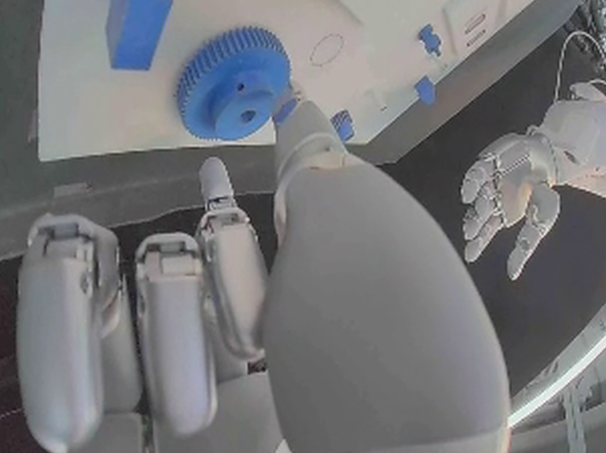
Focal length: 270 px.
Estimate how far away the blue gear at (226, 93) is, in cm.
11.9
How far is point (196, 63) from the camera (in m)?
0.111
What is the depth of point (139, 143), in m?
0.141
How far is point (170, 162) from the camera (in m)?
0.186
